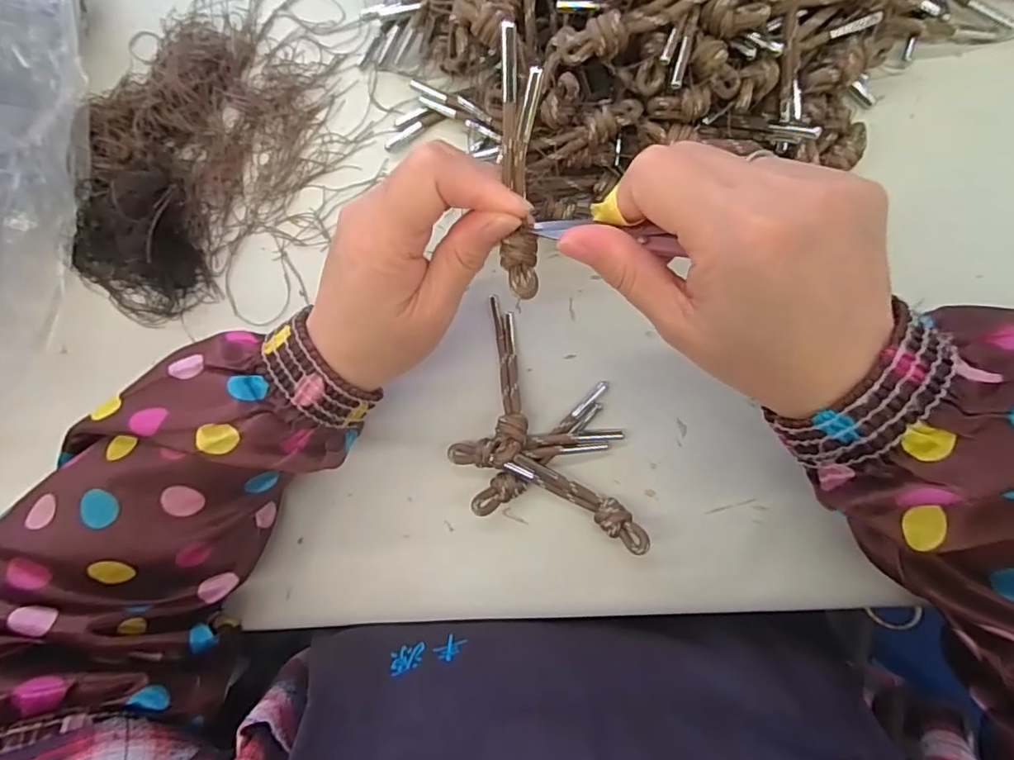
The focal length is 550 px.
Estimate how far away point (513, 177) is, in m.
0.203
